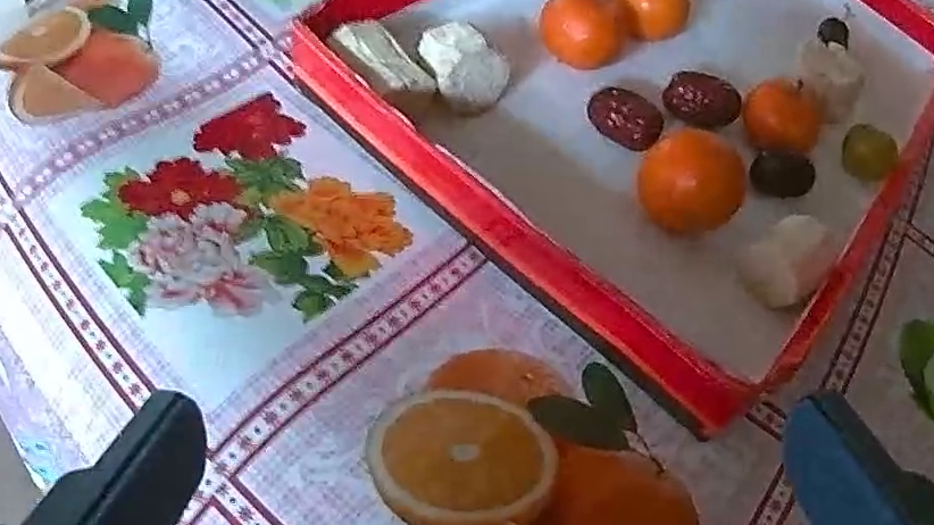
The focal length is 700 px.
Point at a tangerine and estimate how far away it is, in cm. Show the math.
Position in the image: (688, 182)
Endpoints: (652, 221), (729, 144)
Span in the image = sqrt((729 - 652)^2 + (221 - 144)^2) = 109 px
Physical span ≈ 3.6 cm
Depth = focal length * physical span / span in the image = 700 * 3.6 / 109 = 23.1 cm
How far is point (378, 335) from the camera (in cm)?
19.1
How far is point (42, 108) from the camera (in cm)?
22.2
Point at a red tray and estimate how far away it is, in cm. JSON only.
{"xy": [707, 392], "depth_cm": 17.4}
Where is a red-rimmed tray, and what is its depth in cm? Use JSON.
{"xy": [524, 172], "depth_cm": 24.2}
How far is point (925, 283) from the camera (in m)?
0.241
